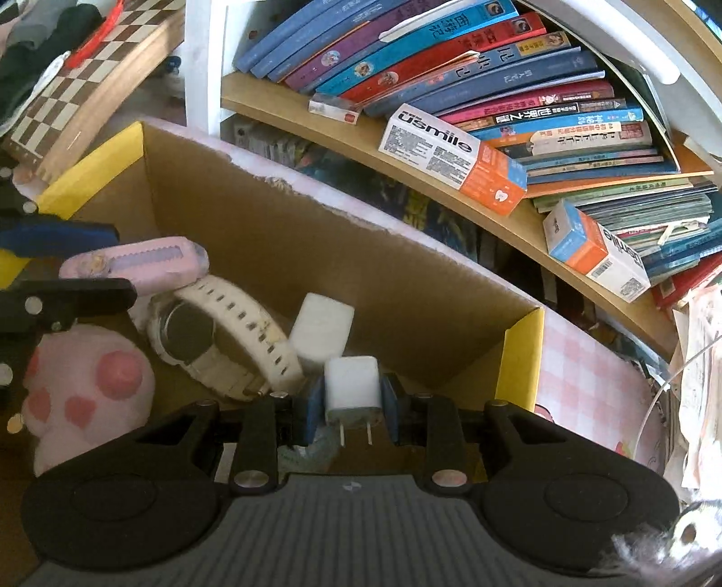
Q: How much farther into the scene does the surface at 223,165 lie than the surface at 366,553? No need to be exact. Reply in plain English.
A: The surface at 223,165 is 11 cm farther back.
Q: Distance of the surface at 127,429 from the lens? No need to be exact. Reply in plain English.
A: I'd say 12 cm.
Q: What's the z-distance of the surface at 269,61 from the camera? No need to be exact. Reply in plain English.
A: It's about 32 cm away.
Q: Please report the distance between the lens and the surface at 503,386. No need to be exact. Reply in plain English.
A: 13 cm or so.
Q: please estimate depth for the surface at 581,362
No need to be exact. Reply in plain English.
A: Looks like 28 cm.
